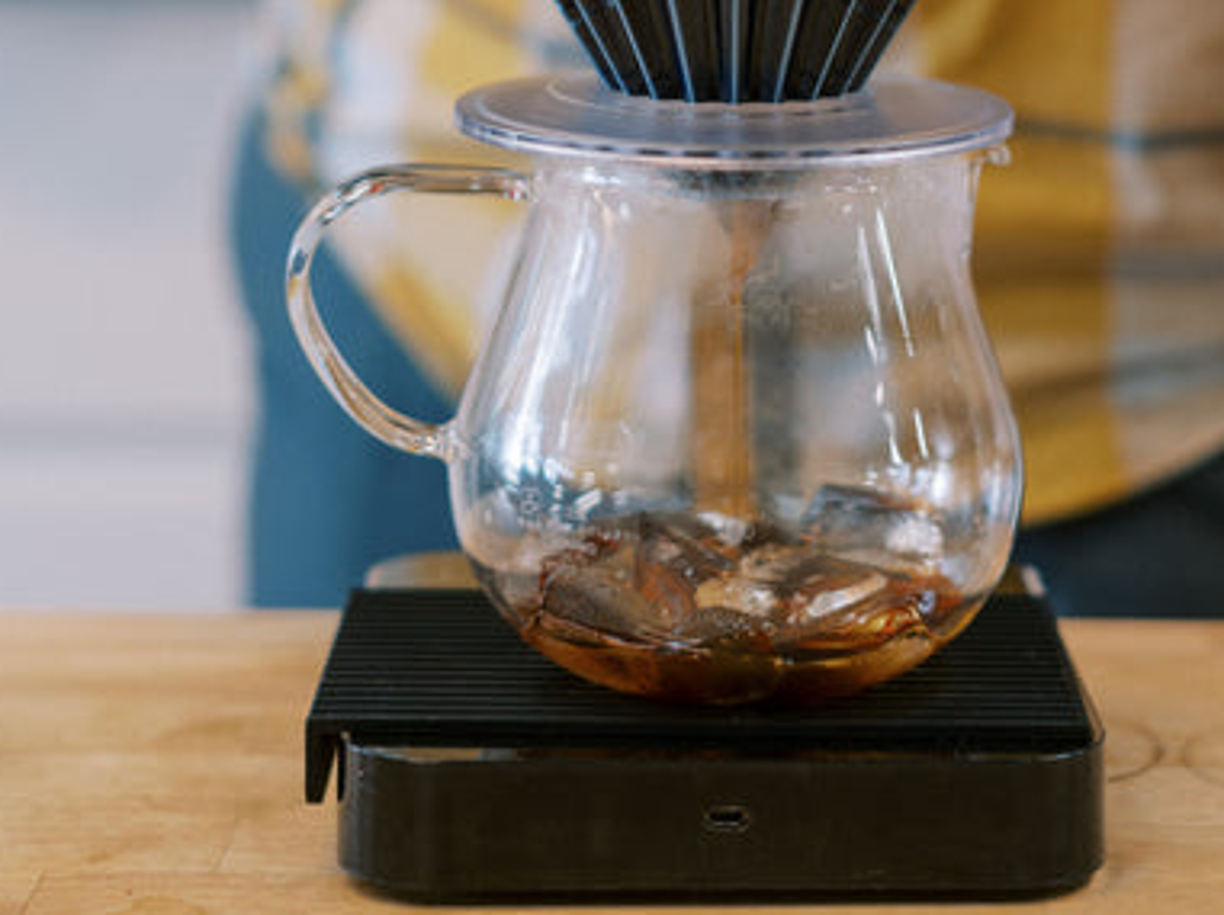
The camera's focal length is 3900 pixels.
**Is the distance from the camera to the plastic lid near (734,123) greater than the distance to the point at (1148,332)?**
No

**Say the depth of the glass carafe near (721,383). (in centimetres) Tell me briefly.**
Along the camera's viewing axis, the glass carafe near (721,383) is 80.2 centimetres out.

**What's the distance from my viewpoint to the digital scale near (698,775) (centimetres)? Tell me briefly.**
The estimated depth of the digital scale near (698,775) from the camera is 79.1 centimetres.

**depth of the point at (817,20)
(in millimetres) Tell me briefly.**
From the lens, the point at (817,20) is about 794 millimetres away.

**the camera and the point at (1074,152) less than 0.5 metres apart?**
No

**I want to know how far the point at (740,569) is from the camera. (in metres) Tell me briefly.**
The distance between the lens and the point at (740,569) is 0.799 metres.

